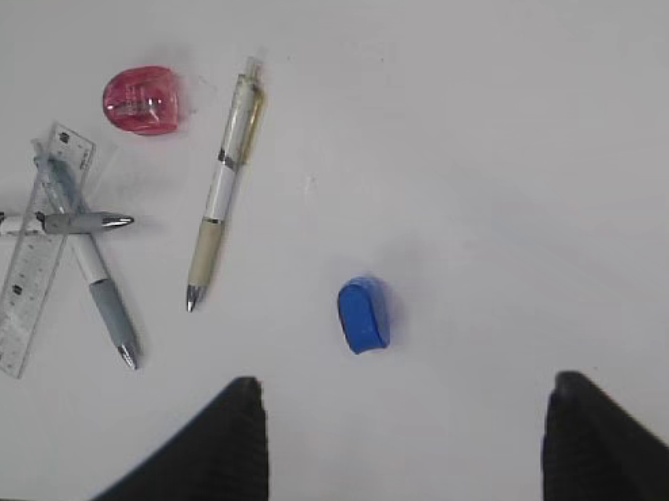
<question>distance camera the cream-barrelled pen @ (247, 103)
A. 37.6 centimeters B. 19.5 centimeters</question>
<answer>A</answer>
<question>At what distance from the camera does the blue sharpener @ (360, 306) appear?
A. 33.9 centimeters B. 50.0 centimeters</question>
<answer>A</answer>
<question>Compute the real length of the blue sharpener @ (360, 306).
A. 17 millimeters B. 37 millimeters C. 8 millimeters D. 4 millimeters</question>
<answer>B</answer>
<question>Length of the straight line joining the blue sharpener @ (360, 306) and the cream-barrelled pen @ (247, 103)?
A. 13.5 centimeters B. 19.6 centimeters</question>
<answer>A</answer>
